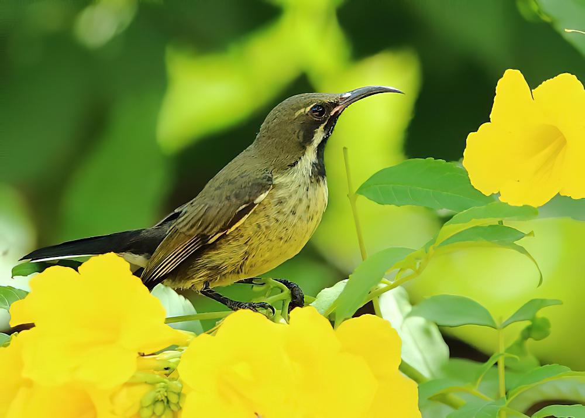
Find the depth of the bird at (240,208). Use millimeters. 301
Find the depth of the point at (31,54). Use millimeters. 413
Find the depth of the point at (371,33). Use millimeters. 409
Find the depth of the point at (230,122). Use millimeters. 398
Find the depth of the point at (90,183). Use millimeters. 399
How much is the distance from the point at (31,54) to the bird at (240,208), in millimeters? 159
How far do you reckon the point at (90,183) is from the point at (371,33), in millimeters? 130
